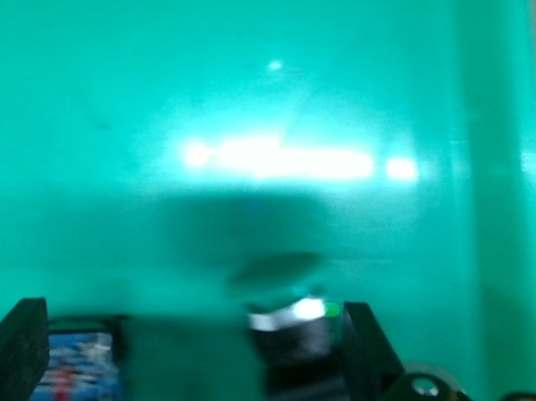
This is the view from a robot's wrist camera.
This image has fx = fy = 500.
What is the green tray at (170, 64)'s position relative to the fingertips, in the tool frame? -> 0.6 inches to the left, then 3.2 inches up, then 2.3 inches forward.
